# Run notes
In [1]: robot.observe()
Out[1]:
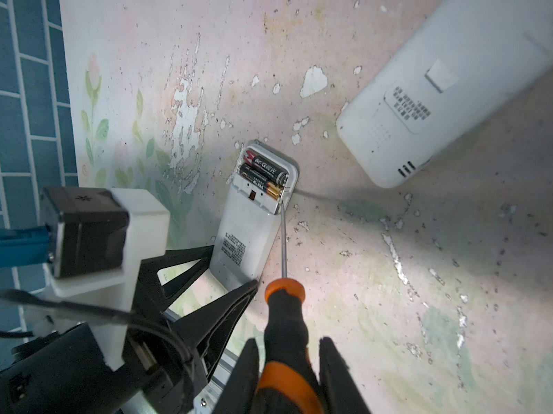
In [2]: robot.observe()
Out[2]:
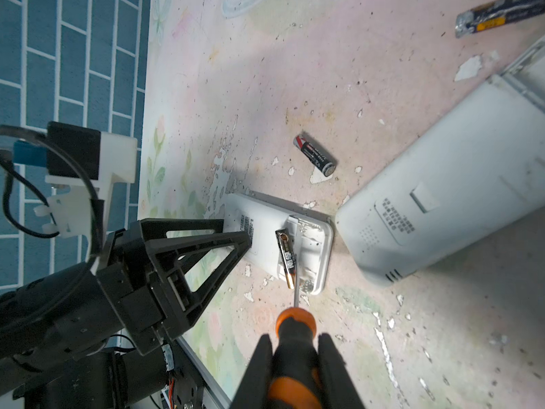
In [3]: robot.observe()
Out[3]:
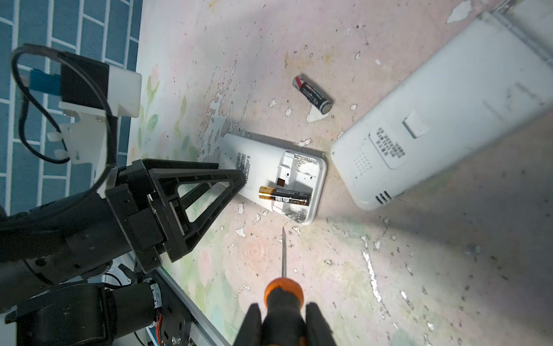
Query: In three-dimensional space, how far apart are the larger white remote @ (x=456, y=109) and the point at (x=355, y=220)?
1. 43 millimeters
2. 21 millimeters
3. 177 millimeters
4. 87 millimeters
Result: 4
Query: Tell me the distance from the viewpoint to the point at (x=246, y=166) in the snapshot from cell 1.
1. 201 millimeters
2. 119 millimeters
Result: 1
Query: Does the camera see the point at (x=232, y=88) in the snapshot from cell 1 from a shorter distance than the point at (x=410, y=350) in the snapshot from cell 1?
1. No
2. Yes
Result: 1
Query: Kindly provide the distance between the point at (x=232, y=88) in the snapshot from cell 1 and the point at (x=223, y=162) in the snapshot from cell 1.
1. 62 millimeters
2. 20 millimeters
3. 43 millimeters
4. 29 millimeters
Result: 1
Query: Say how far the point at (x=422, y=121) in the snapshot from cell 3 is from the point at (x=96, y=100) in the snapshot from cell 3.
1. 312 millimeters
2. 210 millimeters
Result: 2
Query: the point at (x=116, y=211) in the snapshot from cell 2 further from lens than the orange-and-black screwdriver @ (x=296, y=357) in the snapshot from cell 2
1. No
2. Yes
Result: 2
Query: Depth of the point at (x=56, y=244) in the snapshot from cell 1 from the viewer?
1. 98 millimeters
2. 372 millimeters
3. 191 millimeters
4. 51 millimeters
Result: 1
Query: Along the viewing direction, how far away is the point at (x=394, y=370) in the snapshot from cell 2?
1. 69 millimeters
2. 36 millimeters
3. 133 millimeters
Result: 3
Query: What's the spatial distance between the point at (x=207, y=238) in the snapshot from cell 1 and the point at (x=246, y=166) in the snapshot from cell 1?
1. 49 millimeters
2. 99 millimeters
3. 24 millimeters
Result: 2
